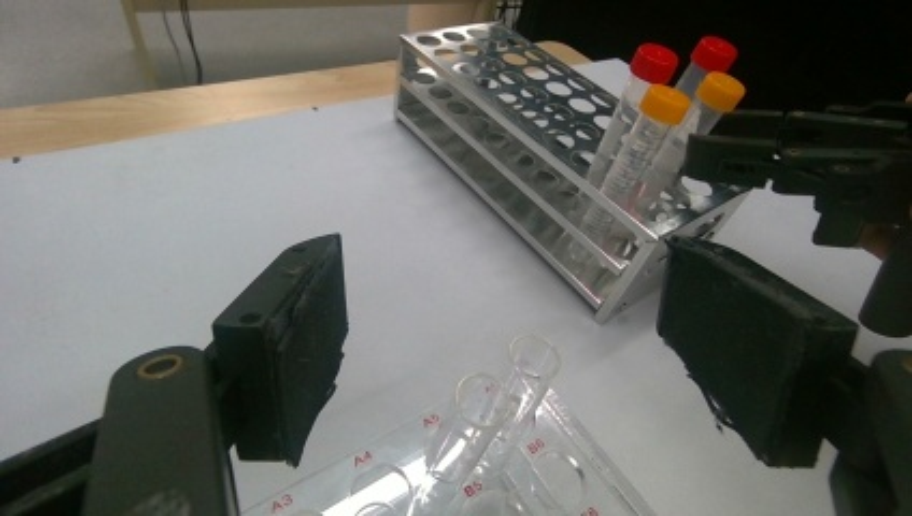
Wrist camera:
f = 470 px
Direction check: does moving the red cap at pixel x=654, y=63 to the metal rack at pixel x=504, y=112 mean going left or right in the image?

left

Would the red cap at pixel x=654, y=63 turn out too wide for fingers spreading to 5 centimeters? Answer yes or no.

no

